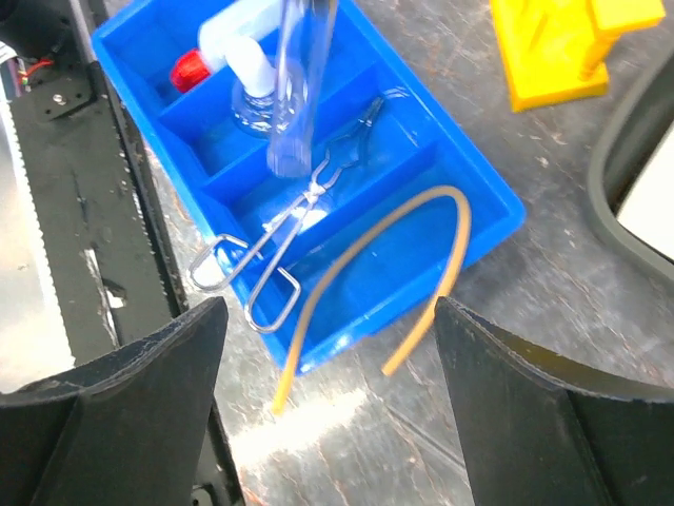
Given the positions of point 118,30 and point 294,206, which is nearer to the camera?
point 294,206

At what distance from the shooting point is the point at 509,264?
0.349 metres

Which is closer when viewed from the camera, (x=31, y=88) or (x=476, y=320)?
(x=476, y=320)

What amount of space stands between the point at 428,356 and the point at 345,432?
0.096m

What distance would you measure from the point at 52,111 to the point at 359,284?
15.45 inches

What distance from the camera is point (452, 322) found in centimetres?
12.7

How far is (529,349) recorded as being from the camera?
0.095 metres

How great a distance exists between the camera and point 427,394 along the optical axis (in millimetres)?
345

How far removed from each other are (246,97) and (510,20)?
0.811 ft

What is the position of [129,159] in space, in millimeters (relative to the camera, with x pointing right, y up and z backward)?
(-220, 101, -437)

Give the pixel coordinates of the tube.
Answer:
(296, 95)

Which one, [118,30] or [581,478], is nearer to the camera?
[581,478]

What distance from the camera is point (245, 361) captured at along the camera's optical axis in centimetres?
37.7

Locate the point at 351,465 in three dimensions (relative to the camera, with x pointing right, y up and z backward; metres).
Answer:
(0.014, -0.179, -0.347)

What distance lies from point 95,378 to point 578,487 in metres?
0.088

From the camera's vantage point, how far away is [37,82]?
46.1 cm

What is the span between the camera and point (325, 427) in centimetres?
35.5

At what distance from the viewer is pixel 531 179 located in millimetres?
356
